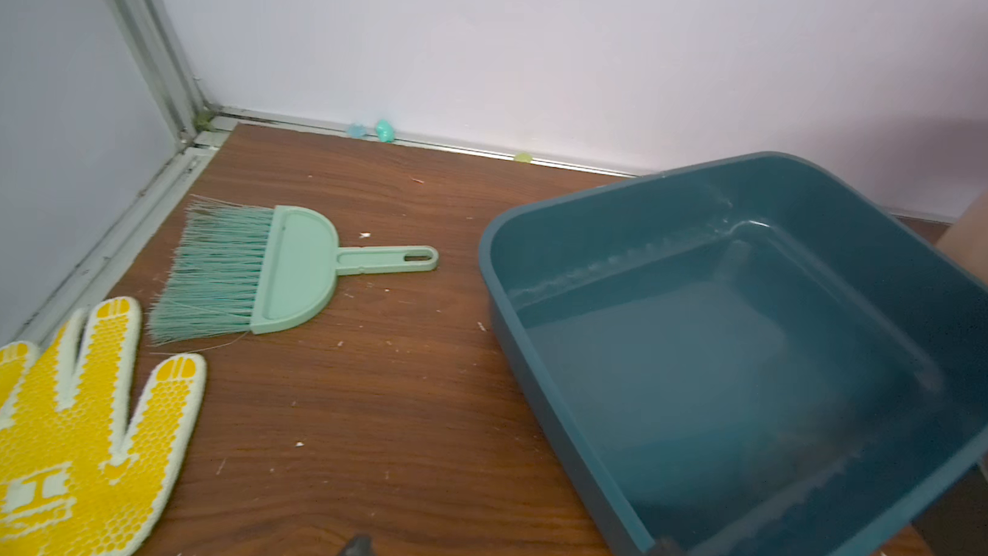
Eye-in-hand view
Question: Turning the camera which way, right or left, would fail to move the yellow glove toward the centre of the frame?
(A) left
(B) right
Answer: (B) right

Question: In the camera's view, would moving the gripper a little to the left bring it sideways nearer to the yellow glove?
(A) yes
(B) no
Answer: (A) yes

